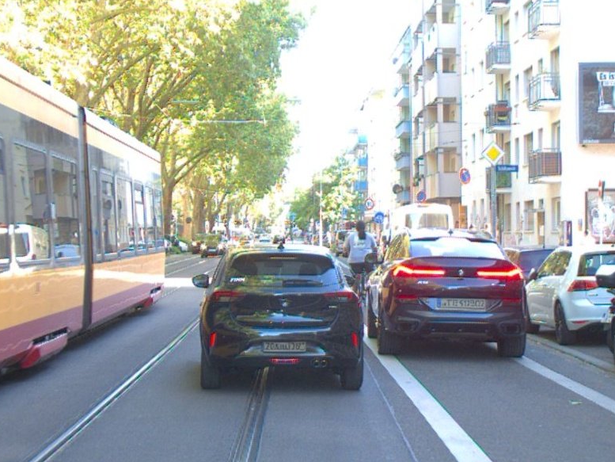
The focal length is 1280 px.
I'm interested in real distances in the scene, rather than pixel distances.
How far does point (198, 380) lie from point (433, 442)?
4.49 meters

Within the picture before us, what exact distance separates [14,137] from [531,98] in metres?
39.3

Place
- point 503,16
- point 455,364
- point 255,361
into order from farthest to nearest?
point 503,16, point 455,364, point 255,361

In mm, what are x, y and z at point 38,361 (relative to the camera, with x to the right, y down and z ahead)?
(-3031, 1403, 14384)

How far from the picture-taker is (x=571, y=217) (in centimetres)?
4681

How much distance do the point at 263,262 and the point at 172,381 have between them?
189 cm

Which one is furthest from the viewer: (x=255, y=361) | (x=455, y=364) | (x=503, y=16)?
(x=503, y=16)

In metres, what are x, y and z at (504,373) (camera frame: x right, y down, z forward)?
(2.34, 1.61, 15.17)

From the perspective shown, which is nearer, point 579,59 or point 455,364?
point 455,364

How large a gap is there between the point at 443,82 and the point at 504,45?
53.7 ft

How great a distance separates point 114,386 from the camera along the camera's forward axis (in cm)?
1362

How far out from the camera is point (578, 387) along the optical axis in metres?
13.8

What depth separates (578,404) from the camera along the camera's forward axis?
12359 millimetres

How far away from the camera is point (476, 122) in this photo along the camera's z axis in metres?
68.4

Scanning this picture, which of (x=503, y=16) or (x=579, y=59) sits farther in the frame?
(x=503, y=16)

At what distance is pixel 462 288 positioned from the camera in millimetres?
16586

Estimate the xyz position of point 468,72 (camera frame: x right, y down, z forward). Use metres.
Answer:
(8.93, -8.41, 71.10)

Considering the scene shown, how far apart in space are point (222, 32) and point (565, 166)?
1534 centimetres

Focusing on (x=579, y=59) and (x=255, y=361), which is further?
(x=579, y=59)

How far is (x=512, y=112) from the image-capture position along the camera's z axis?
58541mm

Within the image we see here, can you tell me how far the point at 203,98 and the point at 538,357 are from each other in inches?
2520

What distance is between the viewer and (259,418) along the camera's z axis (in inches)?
433

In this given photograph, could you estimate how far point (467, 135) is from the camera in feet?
234
